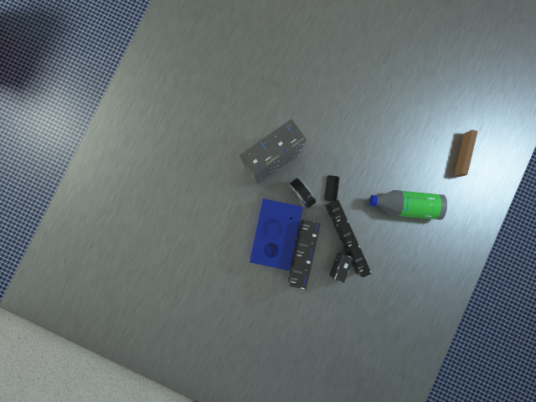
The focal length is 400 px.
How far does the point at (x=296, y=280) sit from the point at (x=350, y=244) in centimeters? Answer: 17 centimetres
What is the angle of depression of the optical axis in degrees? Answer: 87 deg
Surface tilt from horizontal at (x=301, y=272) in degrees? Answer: 0 deg
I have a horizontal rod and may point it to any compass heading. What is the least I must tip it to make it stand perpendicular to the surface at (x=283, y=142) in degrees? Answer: 90 deg
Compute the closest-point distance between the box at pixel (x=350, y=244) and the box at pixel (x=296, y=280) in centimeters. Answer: 4 centimetres
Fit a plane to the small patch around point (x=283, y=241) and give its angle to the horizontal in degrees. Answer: 0 deg
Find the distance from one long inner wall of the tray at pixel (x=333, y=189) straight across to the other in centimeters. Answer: 3 centimetres
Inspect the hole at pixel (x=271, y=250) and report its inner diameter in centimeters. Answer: 4 centimetres
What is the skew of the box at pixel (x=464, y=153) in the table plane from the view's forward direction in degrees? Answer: 13 deg
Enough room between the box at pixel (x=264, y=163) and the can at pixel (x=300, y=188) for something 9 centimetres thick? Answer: no
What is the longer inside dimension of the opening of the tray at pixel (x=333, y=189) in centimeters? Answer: 7 centimetres
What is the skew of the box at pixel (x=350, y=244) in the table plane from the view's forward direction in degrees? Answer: 25 deg
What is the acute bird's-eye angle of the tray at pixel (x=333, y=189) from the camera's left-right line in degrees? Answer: 83 deg
